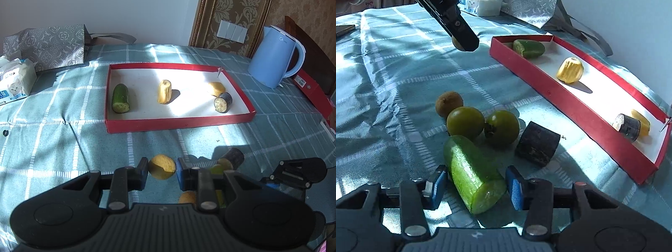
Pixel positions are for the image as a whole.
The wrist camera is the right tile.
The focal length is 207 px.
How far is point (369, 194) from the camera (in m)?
0.072
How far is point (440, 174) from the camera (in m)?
0.119
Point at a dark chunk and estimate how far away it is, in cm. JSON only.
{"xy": [536, 143], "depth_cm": 17.6}
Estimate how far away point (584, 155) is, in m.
0.208
